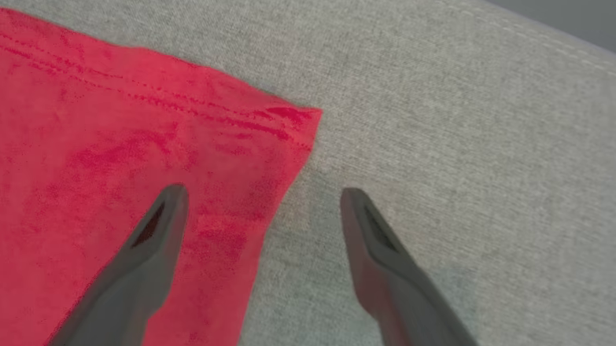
Let me know the depth of the spot at <163, 53>. (Unit: inches) 5.6 inches
Which of these is closer to the viewer: the spot at <515, 322> or the spot at <107, 320>? the spot at <107, 320>
Depth estimate for the spot at <299, 174>, please. (Unit: inches) 5.9 inches
the spot at <306, 326> vs the spot at <611, 127>, which is further away the spot at <611, 127>
Depth reading at the spot at <221, 245>? (Unit: inches) 5.6 inches
